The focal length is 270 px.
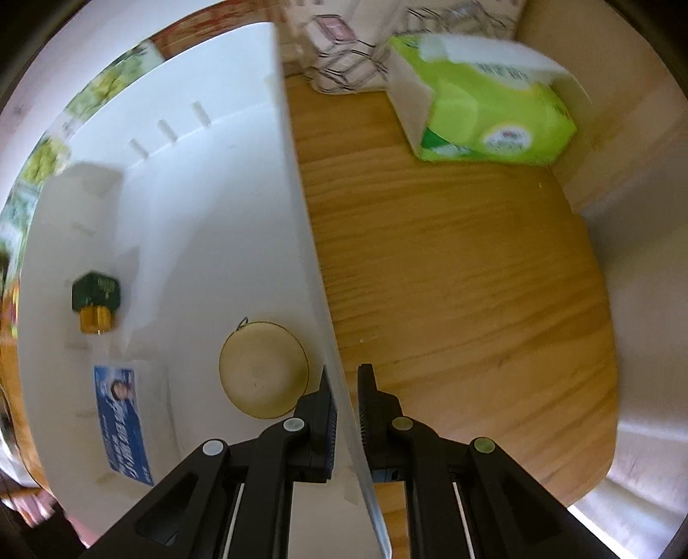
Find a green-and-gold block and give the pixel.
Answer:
(95, 301)

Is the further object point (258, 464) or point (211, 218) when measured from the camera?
point (211, 218)

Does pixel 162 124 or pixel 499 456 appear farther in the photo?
pixel 162 124

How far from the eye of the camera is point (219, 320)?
15.1 cm

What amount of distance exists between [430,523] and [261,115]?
273 millimetres

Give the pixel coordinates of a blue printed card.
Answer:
(122,420)

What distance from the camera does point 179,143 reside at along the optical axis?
0.181m

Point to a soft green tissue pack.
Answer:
[490, 115]

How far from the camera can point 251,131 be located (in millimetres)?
182

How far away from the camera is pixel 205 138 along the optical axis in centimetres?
18.1

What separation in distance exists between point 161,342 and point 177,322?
0.020 meters

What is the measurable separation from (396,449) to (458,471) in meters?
0.021

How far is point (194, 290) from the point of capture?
0.156 metres

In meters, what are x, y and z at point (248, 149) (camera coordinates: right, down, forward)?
(-0.079, -0.124, 0.179)

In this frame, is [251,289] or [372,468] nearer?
[372,468]

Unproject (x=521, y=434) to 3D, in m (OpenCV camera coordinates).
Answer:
(0.136, 0.103, 0.154)

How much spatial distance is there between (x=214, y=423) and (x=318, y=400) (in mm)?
95

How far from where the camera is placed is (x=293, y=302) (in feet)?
0.501

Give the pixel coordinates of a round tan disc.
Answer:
(262,370)

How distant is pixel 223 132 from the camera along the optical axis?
0.182 m

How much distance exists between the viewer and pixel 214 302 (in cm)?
15.4
